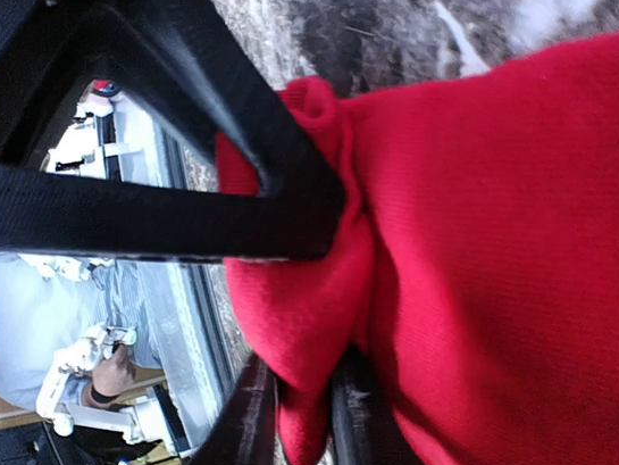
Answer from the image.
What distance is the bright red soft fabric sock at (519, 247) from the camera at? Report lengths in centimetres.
4.5 centimeters
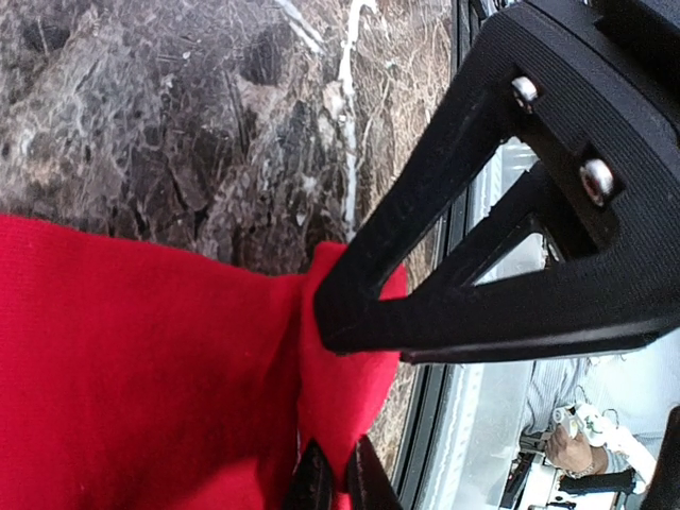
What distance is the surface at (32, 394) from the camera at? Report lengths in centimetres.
4.3 centimeters
